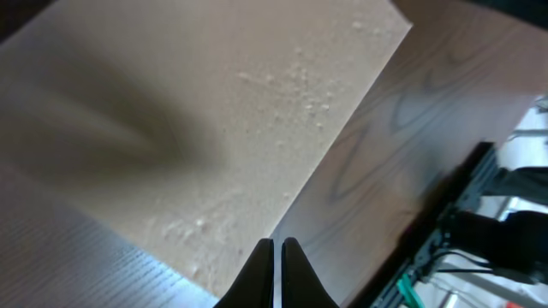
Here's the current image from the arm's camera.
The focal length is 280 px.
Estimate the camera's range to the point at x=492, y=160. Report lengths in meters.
0.519 meters

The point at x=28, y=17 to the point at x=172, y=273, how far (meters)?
0.218 meters

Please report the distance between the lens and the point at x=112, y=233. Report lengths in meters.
0.219 meters

